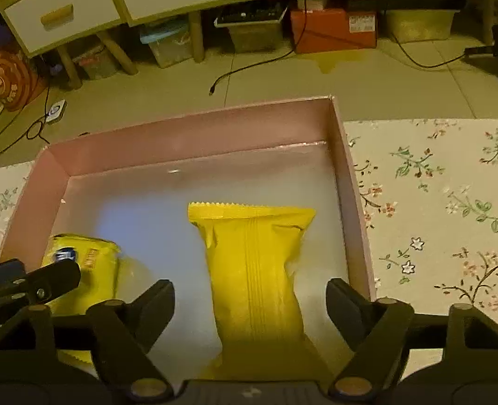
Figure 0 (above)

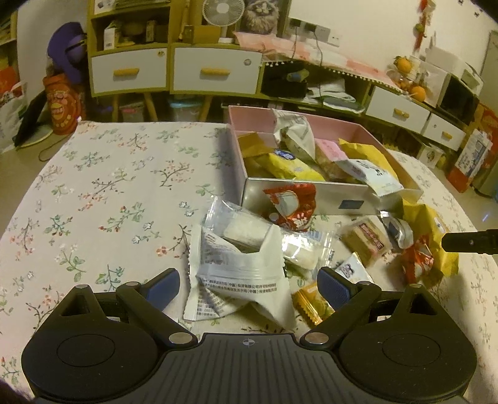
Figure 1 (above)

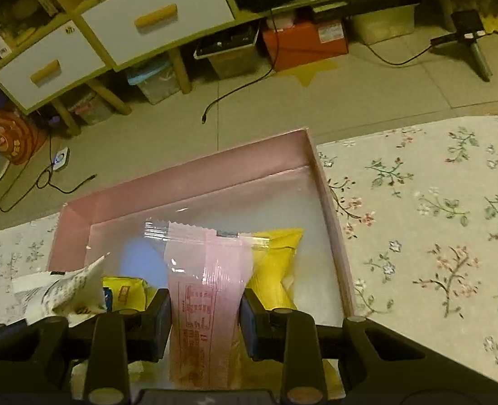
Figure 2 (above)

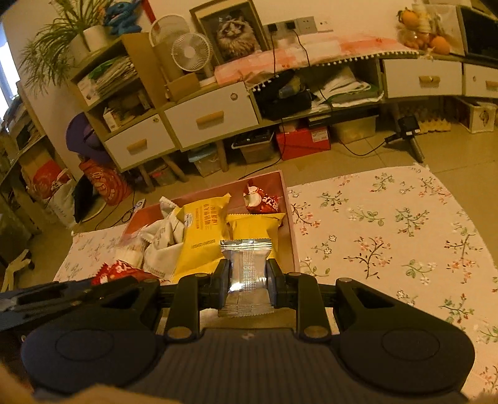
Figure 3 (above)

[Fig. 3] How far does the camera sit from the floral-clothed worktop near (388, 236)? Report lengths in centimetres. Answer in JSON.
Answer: {"answer_cm": 22.9}
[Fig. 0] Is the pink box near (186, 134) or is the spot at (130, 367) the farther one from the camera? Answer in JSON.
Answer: {"answer": "pink box near (186, 134)"}
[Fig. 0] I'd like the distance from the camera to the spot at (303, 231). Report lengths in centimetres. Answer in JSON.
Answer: {"answer_cm": 18.0}
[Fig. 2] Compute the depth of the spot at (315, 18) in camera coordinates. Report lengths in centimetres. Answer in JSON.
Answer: {"answer_cm": 79.6}
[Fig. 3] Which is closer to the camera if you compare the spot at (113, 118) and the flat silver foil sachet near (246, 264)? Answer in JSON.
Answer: {"answer": "flat silver foil sachet near (246, 264)"}
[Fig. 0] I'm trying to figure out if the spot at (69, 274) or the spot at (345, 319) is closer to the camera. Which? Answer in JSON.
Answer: {"answer": "spot at (345, 319)"}
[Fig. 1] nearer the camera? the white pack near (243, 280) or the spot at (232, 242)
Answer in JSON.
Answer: {"answer": "white pack near (243, 280)"}
